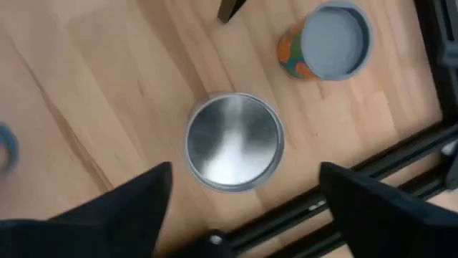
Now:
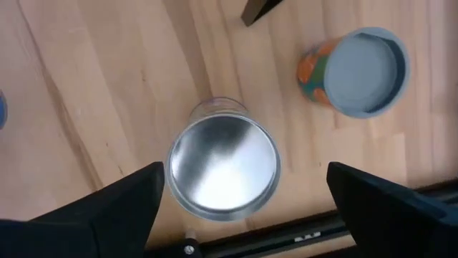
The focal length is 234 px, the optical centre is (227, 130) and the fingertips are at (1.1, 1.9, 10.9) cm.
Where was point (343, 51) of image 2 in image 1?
[313, 25]
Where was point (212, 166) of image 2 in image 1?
[224, 145]
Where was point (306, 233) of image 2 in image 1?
[319, 200]
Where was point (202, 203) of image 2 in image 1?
[220, 180]
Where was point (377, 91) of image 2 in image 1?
[350, 54]
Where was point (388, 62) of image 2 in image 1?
[353, 28]
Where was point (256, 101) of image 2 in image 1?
[247, 89]
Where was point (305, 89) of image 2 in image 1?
[288, 69]
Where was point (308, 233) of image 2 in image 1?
[321, 199]
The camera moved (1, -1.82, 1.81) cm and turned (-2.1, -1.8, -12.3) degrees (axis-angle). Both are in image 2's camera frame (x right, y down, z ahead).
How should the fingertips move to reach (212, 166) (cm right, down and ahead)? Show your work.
In image 1: (224, 145)
Lens distortion: small
Without the rotation = (224, 145) rotated by (2.1, 1.8, 12.3) degrees = (229, 136)
Disparity in y = 136 - 166 = -30 px
Pixels from centre = 136 - 130 = 6 px
Depth = (focal length * move down - pixels from centre * move ahead) / disparity = (234 * (-1.82) - 6 * 1.81) / (-30) = (-425.88 - 10.86) / (-30) = -436.74 / (-30) = 14.6 cm
Right of the camera = (x - centre x) * depth / focal length = (212 - 227) * 14.6 / 234 = -0.9 cm
Down from the camera = (y - centre y) * depth / focal length = (166 - 130) * 14.6 / 234 = 2.2 cm
Offset = (right, down, depth) - fingertips = (-0.9, 2.2, 14.6) - (1.1, 1.9, 10.9) = (-2.0, 0.3, 3.7) cm
Between the fingers? no
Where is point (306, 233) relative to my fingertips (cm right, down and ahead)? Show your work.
In image 1: (319, 200)
Lens distortion: small
Without the rotation = (319, 200) rotated by (2.1, 1.8, 12.3) degrees = (310, 210)
Disparity in y = 210 - 233 = -23 px
Pixels from centre = 210 - 130 = 80 px
Depth = (focal length * move down - pixels from centre * move ahead) / disparity = (234 * (-1.82) - 80 * 1.81) / (-23) = (-425.88 - 144.8) / (-23) = -570.68 / (-23) = 24.8 cm
Right of the camera ~ 8.5 cm
Down from the camera ~ 11.0 cm
Offset = (right, down, depth) - fingertips = (8.5, 11.0, 24.8) - (1.1, 1.9, 10.9) = (7.4, 9.1, 13.9) cm
Between the fingers? no
